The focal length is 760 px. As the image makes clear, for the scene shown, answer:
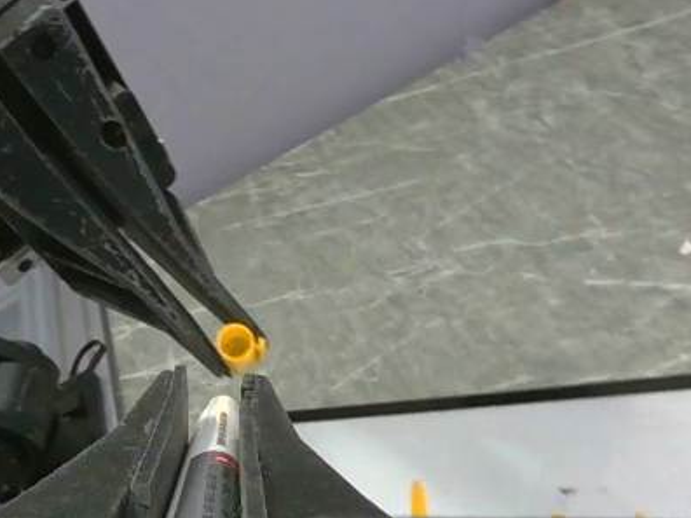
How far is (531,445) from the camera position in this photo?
305 millimetres

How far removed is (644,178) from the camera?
0.604m

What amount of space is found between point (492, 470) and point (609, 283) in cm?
28.2

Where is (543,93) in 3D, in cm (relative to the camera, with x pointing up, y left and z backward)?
(14.6, -17.2, -70.7)

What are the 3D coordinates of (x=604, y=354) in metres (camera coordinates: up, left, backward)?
(-0.064, -0.167, -0.519)

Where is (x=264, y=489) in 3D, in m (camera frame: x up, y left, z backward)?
(-0.027, 0.010, -0.088)

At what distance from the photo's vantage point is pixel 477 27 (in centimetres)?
81.5

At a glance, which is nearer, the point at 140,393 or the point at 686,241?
the point at 686,241

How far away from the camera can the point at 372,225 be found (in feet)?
2.193

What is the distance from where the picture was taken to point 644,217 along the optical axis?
58.1 cm

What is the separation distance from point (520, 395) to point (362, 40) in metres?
0.543

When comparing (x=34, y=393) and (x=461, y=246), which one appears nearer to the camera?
(x=34, y=393)

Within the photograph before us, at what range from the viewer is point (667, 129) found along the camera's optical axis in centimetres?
62.8

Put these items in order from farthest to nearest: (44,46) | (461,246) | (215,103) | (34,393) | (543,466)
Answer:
(215,103)
(461,246)
(34,393)
(543,466)
(44,46)

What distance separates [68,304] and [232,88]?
0.898 ft

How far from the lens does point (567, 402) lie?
0.304m

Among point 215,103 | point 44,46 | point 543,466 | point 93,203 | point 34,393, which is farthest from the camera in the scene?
point 215,103

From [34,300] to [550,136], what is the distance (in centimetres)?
52.7

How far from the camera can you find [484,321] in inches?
22.30

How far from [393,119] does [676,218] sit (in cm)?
28.4

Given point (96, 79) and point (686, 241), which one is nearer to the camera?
point (96, 79)

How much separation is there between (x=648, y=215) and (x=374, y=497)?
1.173 feet

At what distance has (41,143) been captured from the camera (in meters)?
0.221
